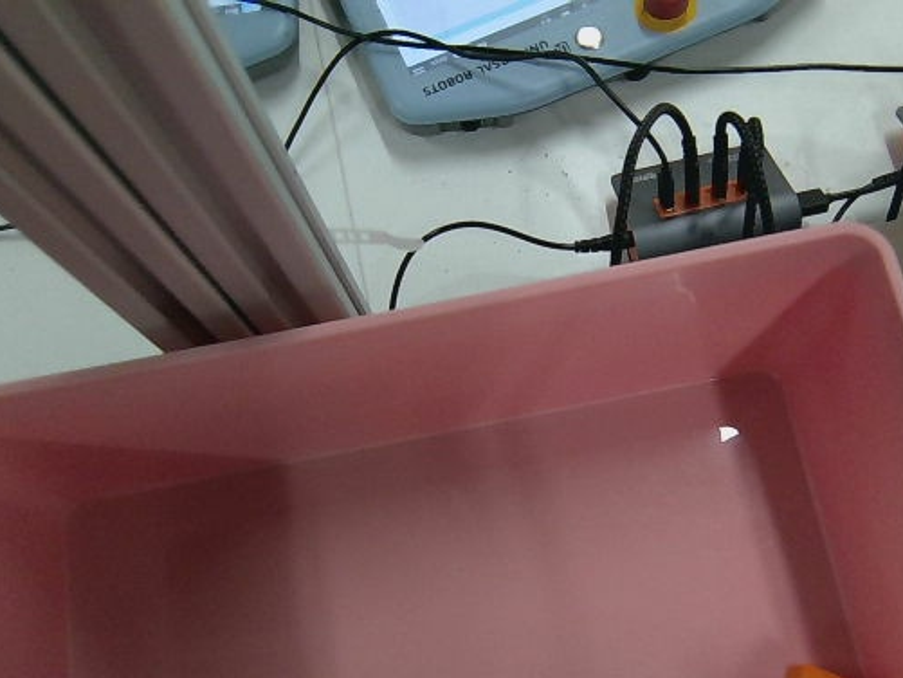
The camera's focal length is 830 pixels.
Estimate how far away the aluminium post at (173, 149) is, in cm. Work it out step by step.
True size ≈ 6.4 cm
Edge pixels: (23, 230), (255, 106)
Size in pixels = √((255 − 23)² + (230 − 106)²) = 263 px
Distance from the camera = focal length × true size ÷ size in pixels = 830 × 6.4 ÷ 263 = 20.2 cm
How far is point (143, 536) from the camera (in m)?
0.341
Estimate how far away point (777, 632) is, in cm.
32.1
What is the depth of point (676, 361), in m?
0.327
